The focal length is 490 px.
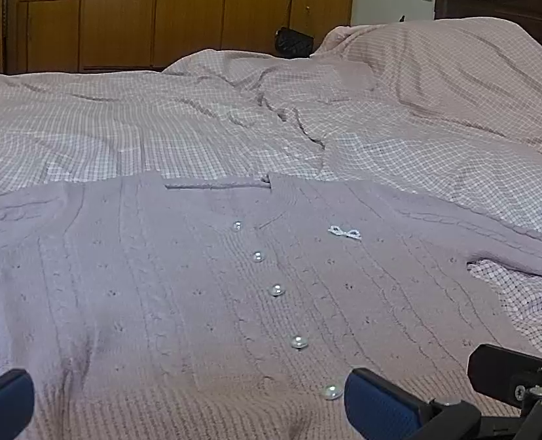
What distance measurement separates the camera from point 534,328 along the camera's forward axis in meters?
0.440

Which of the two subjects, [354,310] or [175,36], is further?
[175,36]

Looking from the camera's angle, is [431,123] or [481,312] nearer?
[481,312]

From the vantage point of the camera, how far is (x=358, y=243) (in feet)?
1.764

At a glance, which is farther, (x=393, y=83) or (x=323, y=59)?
(x=323, y=59)

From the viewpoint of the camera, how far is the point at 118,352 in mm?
314

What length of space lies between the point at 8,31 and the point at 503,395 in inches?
141.45

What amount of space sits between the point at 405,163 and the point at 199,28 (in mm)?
2311

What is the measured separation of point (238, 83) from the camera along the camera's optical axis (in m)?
1.433

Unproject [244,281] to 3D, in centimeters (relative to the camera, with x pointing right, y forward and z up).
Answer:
(-2.3, 43.6, -5.5)

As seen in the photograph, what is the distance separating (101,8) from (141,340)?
2723mm

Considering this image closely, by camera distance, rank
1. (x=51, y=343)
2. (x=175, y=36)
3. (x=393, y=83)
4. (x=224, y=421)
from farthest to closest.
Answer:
(x=175, y=36)
(x=393, y=83)
(x=51, y=343)
(x=224, y=421)

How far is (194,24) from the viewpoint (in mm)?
2756

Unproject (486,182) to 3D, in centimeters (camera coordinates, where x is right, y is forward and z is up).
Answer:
(35.6, 74.9, 6.5)

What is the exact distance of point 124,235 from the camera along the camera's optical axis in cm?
48.6

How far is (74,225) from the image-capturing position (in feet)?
1.601

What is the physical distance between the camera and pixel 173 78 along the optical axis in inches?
55.18

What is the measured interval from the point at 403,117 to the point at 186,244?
85.0 centimetres

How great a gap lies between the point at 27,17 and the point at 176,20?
3.184ft

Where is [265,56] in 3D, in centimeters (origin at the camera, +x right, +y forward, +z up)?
(-0.7, 165.9, 57.5)

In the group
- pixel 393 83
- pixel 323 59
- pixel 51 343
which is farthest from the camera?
pixel 323 59

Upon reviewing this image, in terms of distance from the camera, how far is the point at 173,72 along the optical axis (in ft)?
4.873

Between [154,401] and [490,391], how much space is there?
0.191 metres
